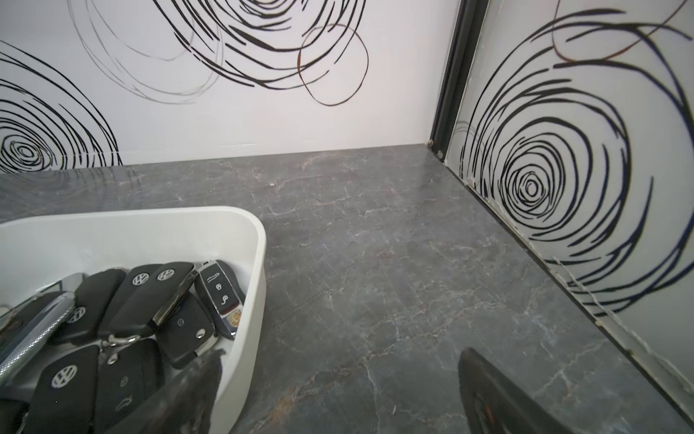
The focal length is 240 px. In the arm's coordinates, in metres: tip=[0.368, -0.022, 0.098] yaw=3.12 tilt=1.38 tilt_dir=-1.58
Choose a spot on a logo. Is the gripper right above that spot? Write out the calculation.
Logo: pixel (66, 374)
Going straight down, the gripper lands at: (346, 428)
Error right in the image: about -0.185 m
Error up in the image: about 0.021 m
Image right, in the arm's axes = (cos(yaw), sin(yaw)) = (cos(3.12), sin(3.12)) = (-1.000, 0.022)
Image up, in the arm's axes = (-sin(yaw), cos(yaw)) = (-0.022, -1.000)
Move = error right * image right + error up * image up = -0.185 * (-1.000, 0.022) + 0.021 * (-0.022, -1.000) = (0.185, -0.025) m
New position = tip + move = (0.368, -0.022) + (0.185, -0.025) = (0.553, -0.047) m
Length of the move = sqrt(0.185^2 + (-0.025)^2) = 0.187 m
Lined up (within 0.02 m)? 0.187 >= 0.02, so no
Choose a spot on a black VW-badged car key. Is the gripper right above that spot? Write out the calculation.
Black VW-badged car key: pixel (97, 288)
Going straight down, the gripper lands at: (346, 428)
Error right in the image: about -0.214 m
Error up in the image: about 0.083 m
Image right, in the arm's axes = (cos(yaw), sin(yaw)) = (cos(3.12), sin(3.12)) = (-1.000, 0.022)
Image up, in the arm's axes = (-sin(yaw), cos(yaw)) = (-0.022, -1.000)
Move = error right * image right + error up * image up = -0.214 * (-1.000, 0.022) + 0.083 * (-0.022, -1.000) = (0.212, -0.088) m
New position = tip + move = (0.368, -0.022) + (0.212, -0.088) = (0.580, -0.110) m
Length of the move = sqrt(0.212^2 + (-0.088)^2) = 0.230 m
Lined up (within 0.02 m)? 0.230 >= 0.02, so no
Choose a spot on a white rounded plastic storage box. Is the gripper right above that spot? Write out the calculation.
White rounded plastic storage box: pixel (51, 246)
Going straight down, the gripper lands at: (346, 428)
Error right in the image: about -0.262 m
Error up in the image: about 0.109 m
Image right, in the arm's axes = (cos(yaw), sin(yaw)) = (cos(3.12), sin(3.12)) = (-1.000, 0.022)
Image up, in the arm's axes = (-sin(yaw), cos(yaw)) = (-0.022, -1.000)
Move = error right * image right + error up * image up = -0.262 * (-1.000, 0.022) + 0.109 * (-0.022, -1.000) = (0.260, -0.115) m
New position = tip + move = (0.368, -0.022) + (0.260, -0.115) = (0.628, -0.137) m
Length of the move = sqrt(0.260^2 + (-0.115)^2) = 0.284 m
Lined up (within 0.02 m)? 0.284 >= 0.02, so no
